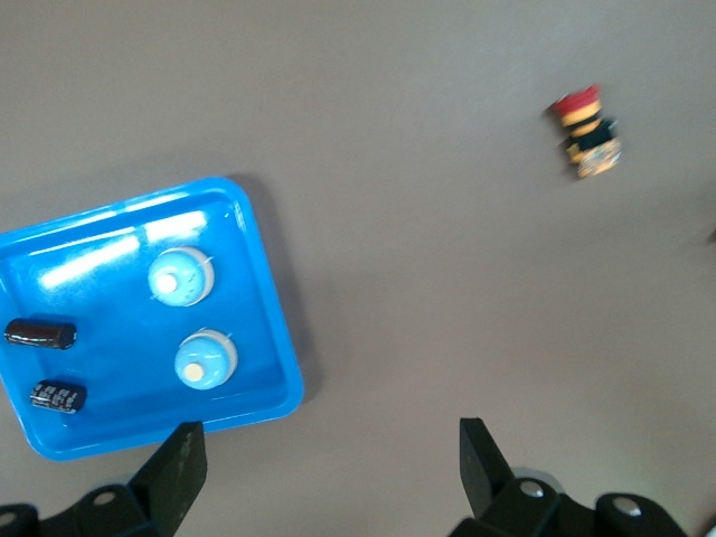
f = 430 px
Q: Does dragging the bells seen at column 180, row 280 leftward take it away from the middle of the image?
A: yes
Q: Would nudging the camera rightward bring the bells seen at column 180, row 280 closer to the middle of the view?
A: no
